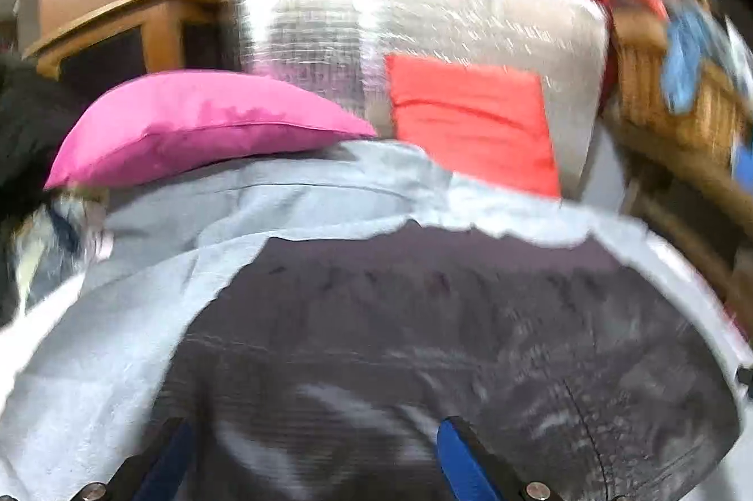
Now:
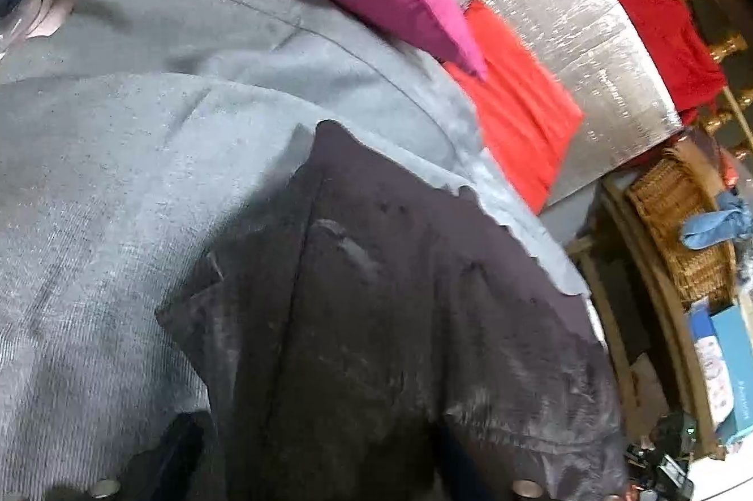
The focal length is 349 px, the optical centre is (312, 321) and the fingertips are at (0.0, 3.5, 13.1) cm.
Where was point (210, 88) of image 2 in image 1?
[198, 255]
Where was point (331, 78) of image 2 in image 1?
[276, 207]
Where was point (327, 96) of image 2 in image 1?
[279, 220]
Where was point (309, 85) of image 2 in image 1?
[264, 219]
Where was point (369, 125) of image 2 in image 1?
[317, 221]
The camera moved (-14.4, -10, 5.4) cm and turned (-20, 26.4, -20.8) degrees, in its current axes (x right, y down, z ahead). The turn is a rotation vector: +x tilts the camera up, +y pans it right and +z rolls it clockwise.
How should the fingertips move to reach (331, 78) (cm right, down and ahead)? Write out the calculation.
In image 1: (276, 207)
Lens distortion: noticeable, but triangulation still works here
With the camera's turn undone = (276, 207) rotated by (20, -26.4, 20.8) degrees = (157, -31)
Shift in x = 157 − 331 = -174 px
Pixels from centre = 157 − 312 = -155 px
Depth = (focal length × move right − pixels from centre × move ahead) ÷ shift = (349 × (-14.4) − (-155) × 5.4) ÷ (-174) = (-5025.6 − (-837)) ÷ (-174) = -4188.6 ÷ (-174) = 24.1 cm
Right of the camera ≈ 1.6 cm
Down from the camera ≈ -20.6 cm
Offset = (right, down, depth) − fingertips = (1.6, -20.6, 24.1) − (0.0, 3.5, 13.1) = (1.6, -24.1, 11.0) cm
Between the fingers? no
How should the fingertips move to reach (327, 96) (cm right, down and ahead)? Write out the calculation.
In image 1: (279, 220)
Lens distortion: noticeable, but triangulation still works here
With the camera's turn undone = (279, 220) rotated by (20, -26.4, 20.8) degrees = (155, -8)
Shift in x = 155 − 327 = -172 px
Pixels from centre = 155 − 312 = -157 px
Depth = (focal length × move right − pixels from centre × move ahead) ÷ shift = (349 × (-14.4) − (-157) × 5.4) ÷ (-172) = (-5025.6 − (-847.8)) ÷ (-172) = -4177.8 ÷ (-172) = 24.3 cm
Right of the camera ≈ 1.3 cm
Down from the camera ≈ -18.6 cm
Offset = (right, down, depth) − fingertips = (1.3, -18.6, 24.3) − (0.0, 3.5, 13.1) = (1.3, -22.1, 11.2) cm
Between the fingers? no
